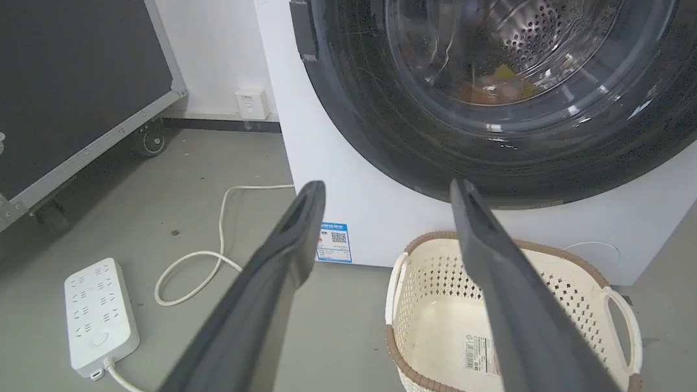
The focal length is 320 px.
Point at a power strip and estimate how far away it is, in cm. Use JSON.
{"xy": [102, 331], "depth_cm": 53.3}
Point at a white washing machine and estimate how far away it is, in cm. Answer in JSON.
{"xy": [552, 73], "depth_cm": 40.6}
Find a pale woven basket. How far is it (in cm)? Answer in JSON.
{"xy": [437, 330], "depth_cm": 54.9}
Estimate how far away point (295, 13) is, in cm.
33.4
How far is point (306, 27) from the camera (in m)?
0.341
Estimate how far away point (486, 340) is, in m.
0.531
